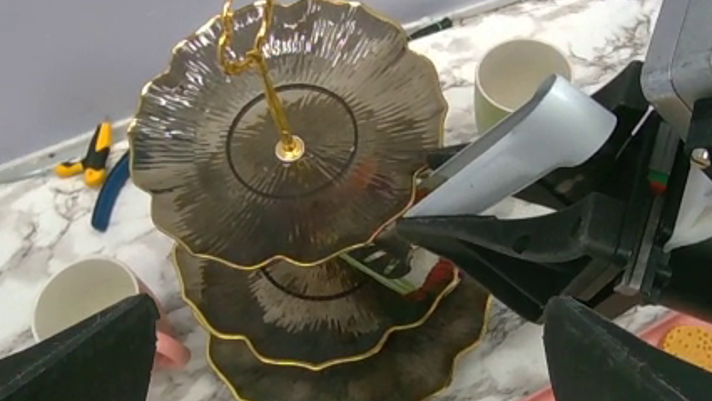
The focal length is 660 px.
Measured along the approach axis, the fingertips are short of the pink mug by 22cm.
Taken left-right from the claw, the pink mug is located 22cm to the left.
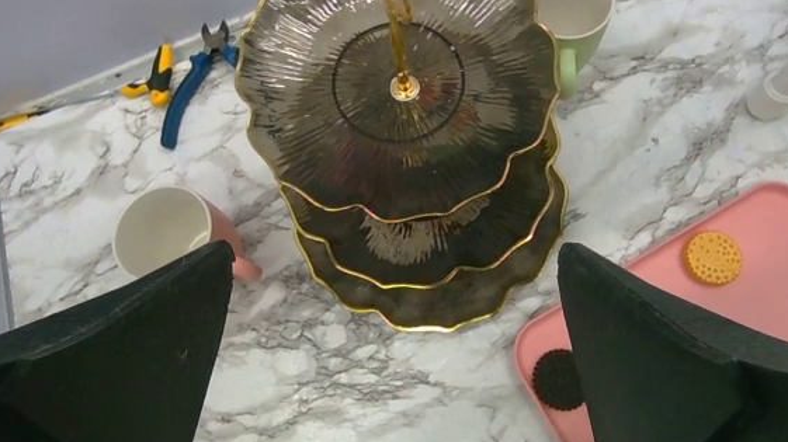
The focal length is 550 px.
Measured along the approach axis, the fingertips are short of the pink mug by 21cm.
Taken left-right from the claw, the yellow cookie at pixel (712, 254) is located 27cm to the right.
